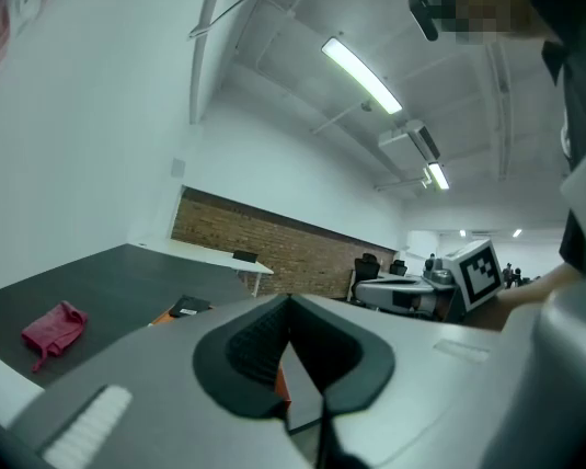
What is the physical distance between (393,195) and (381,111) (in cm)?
251.6

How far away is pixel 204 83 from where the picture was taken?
97.3 cm

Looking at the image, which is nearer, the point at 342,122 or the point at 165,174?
the point at 165,174

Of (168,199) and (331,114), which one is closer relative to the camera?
(168,199)

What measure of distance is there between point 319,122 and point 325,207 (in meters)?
1.361

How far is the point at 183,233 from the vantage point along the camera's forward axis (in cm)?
168.5

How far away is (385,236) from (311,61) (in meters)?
3.626

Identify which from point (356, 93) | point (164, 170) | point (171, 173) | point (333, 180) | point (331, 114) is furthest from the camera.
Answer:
point (333, 180)

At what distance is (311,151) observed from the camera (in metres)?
2.392

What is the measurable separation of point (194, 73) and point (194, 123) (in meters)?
0.693

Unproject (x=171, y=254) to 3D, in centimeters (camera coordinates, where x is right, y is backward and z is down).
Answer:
(-81.9, -97.2, 15.7)

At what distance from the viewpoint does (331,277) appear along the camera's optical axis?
2.934m

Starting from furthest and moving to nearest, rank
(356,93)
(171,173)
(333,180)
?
(333,180) → (356,93) → (171,173)

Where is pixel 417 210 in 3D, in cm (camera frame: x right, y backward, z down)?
(332.7, -380.1, -54.6)

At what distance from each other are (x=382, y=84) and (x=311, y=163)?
57.60 inches

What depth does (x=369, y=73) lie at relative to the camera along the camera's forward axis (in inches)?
41.17

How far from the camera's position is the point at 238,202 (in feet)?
6.256

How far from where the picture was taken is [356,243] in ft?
10.622

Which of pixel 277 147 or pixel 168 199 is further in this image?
pixel 277 147

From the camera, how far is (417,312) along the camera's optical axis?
165 mm

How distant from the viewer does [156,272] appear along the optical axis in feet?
2.013

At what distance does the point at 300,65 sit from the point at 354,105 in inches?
32.57

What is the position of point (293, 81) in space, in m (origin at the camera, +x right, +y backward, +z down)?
(0.018, -1.629, -1.986)
